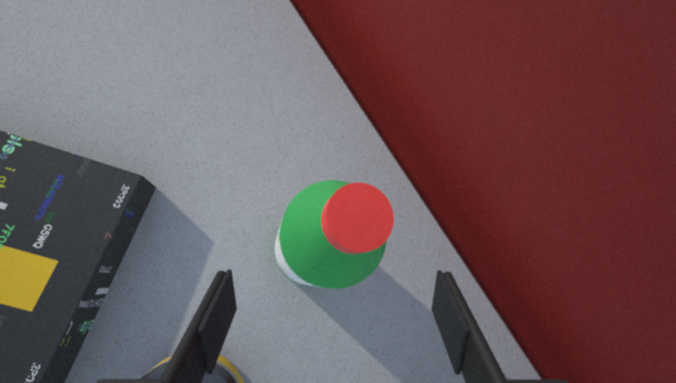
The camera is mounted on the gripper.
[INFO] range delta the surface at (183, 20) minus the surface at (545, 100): 11.4 centimetres.
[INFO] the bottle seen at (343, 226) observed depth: 13.9 centimetres.
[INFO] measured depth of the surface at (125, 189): 25.2 centimetres.
